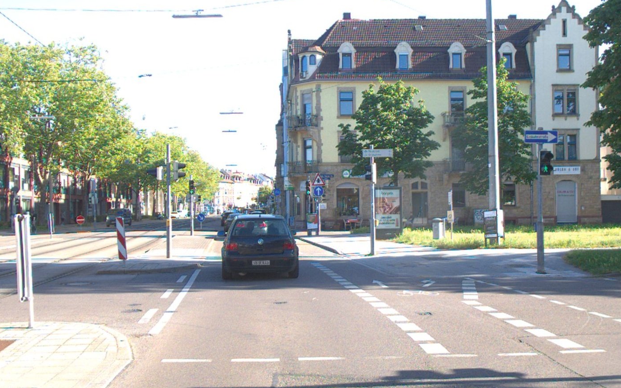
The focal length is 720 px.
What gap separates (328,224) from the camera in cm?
5704

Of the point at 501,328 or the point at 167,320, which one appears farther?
the point at 167,320

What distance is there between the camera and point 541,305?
1102 centimetres

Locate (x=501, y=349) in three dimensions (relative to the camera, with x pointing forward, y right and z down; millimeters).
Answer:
(7719, 2082, 1613)

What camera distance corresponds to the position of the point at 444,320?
31.8ft

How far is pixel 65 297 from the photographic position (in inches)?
519

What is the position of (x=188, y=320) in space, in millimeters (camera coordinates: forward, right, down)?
(10069, -1705, 1680)

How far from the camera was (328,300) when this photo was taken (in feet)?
40.2

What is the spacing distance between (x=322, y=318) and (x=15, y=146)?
57.5 metres

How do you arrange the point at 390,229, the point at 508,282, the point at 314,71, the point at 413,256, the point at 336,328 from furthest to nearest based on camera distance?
the point at 314,71
the point at 390,229
the point at 413,256
the point at 508,282
the point at 336,328

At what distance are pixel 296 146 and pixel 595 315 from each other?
163 feet

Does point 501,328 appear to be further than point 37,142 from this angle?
No

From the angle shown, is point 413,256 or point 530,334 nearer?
point 530,334

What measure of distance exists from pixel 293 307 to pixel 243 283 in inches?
173

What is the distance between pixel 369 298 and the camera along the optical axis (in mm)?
12272

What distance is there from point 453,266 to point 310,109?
45549 millimetres

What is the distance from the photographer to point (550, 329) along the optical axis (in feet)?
29.1

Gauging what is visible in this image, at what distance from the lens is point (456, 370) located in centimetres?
678

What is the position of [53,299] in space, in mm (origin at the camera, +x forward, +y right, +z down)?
(12846, -4533, 1778)

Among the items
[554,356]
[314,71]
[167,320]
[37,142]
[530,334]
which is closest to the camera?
[554,356]

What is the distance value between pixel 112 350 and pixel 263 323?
2.52 metres

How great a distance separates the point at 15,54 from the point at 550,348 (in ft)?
228

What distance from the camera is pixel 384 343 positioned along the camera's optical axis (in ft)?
26.8
